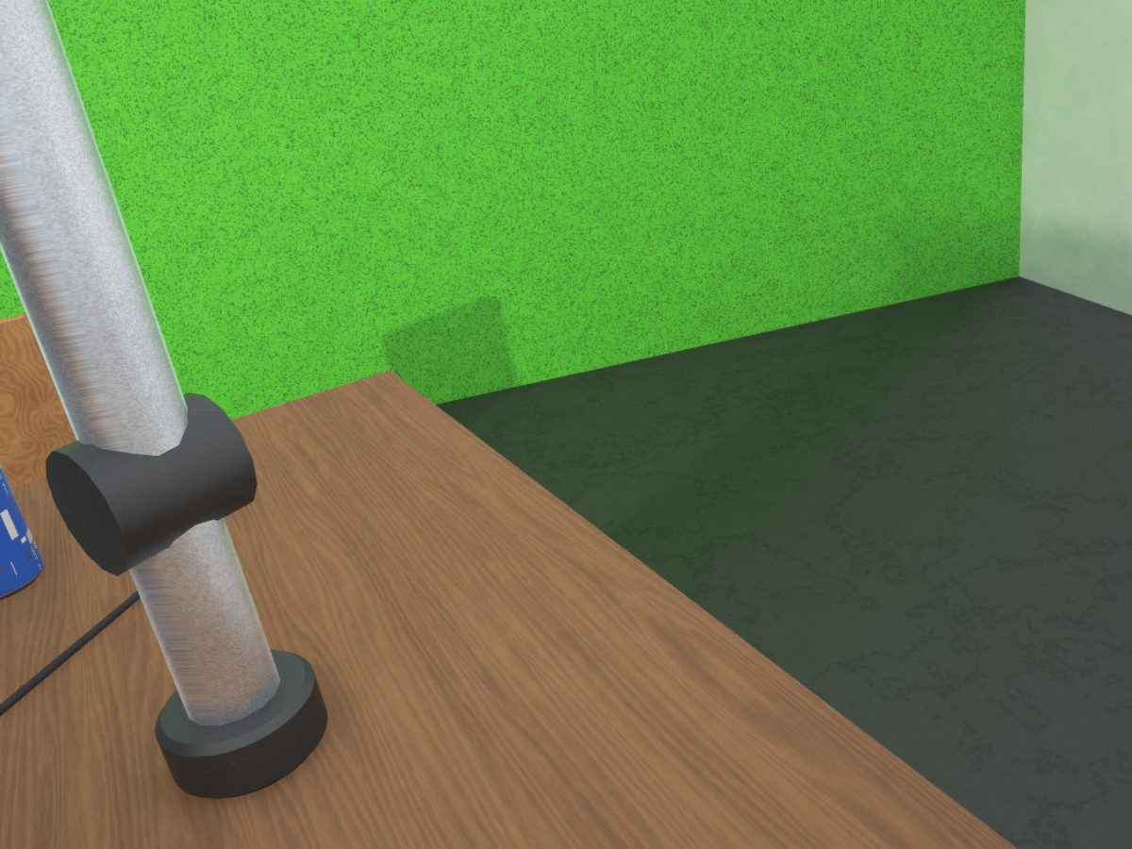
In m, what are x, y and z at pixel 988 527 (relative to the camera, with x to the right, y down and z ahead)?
(0.893, 0.219, 1.998)

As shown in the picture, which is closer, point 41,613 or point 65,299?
point 65,299

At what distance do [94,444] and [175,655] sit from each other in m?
0.114

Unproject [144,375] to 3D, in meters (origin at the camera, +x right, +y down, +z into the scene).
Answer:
(-0.185, -0.021, 0.415)

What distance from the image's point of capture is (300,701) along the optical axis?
487 millimetres

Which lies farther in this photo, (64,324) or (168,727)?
(168,727)

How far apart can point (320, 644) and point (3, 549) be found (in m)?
0.296

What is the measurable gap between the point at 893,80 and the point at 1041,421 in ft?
4.411

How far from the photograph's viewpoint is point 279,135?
2.840m

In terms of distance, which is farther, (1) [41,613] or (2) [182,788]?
(1) [41,613]

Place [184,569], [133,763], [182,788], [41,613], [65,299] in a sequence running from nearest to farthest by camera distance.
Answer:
[65,299] < [184,569] < [182,788] < [133,763] < [41,613]

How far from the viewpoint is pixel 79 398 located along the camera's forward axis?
0.408 meters

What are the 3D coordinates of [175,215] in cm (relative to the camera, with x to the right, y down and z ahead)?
(-118.5, -63.5, 286.8)

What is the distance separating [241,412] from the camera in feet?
10.248

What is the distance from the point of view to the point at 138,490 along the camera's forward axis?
16.28 inches

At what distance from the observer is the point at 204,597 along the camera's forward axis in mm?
452

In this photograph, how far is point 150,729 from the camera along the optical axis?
21.26 inches

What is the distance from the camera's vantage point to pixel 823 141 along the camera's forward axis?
315.0 cm

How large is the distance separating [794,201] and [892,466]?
1.244m

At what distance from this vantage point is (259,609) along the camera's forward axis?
2.105ft

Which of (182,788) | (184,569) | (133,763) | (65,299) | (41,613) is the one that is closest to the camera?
(65,299)

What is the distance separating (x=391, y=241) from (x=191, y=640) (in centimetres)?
267.3

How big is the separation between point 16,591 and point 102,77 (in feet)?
8.035
